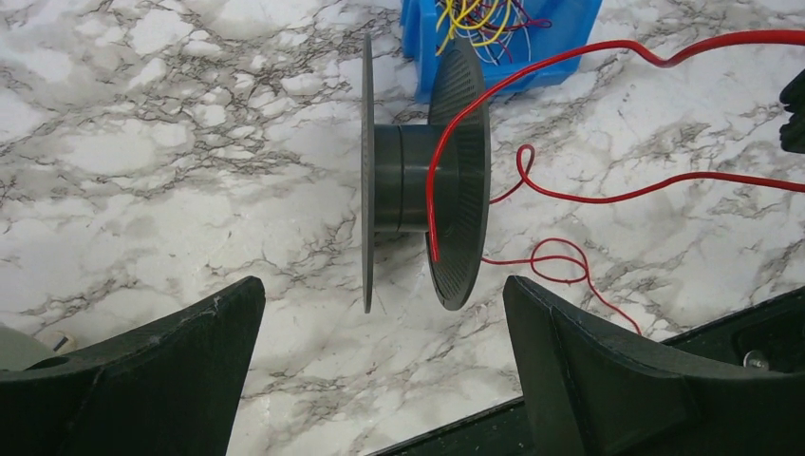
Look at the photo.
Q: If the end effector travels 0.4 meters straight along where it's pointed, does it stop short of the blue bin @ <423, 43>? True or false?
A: false
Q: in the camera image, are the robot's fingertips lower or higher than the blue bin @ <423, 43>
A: lower
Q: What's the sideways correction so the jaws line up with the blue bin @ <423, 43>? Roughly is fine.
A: right by 0.02 meters
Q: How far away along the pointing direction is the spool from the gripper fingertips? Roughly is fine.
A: 0.14 meters
